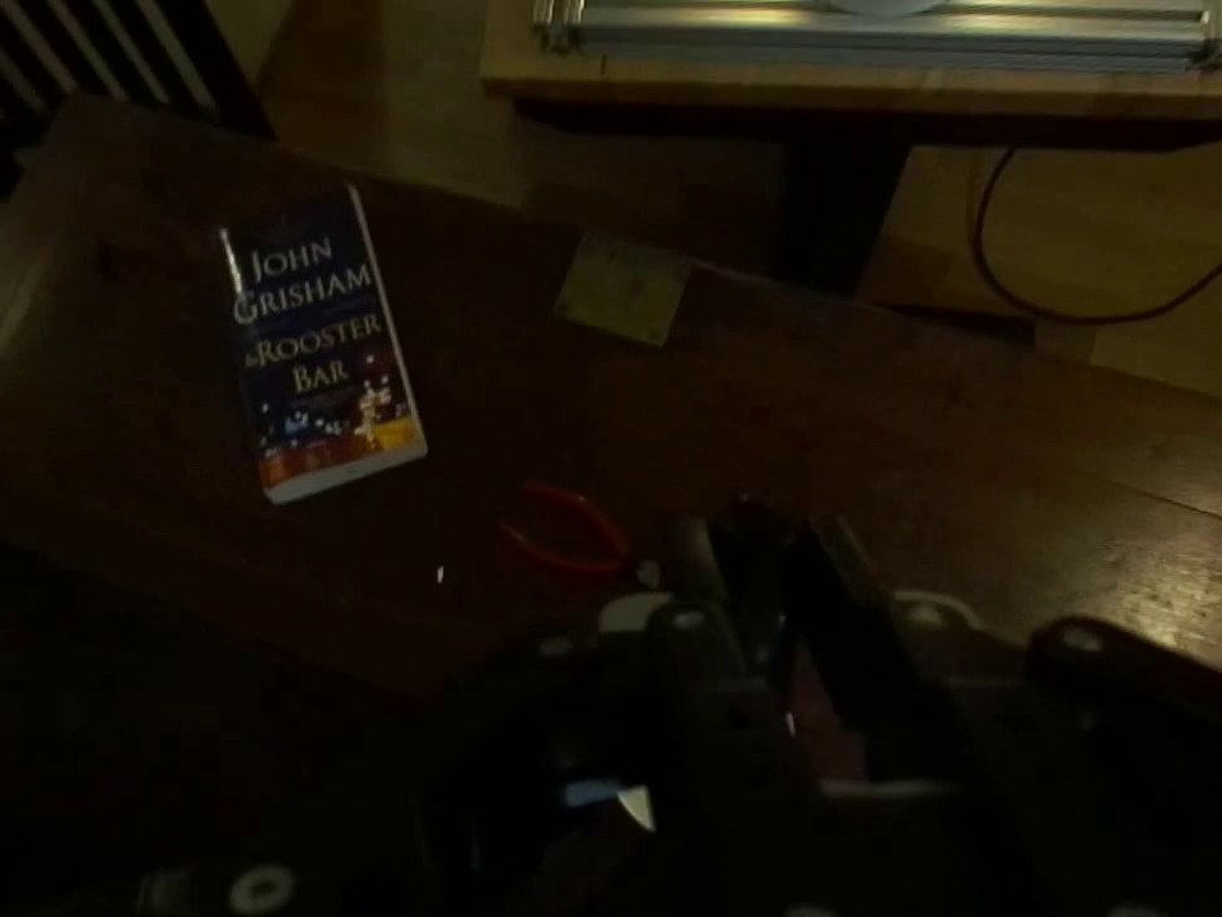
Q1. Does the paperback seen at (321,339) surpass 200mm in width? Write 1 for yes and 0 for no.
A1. 0

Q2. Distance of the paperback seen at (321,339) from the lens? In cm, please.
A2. The camera is 61cm from the paperback seen at (321,339).

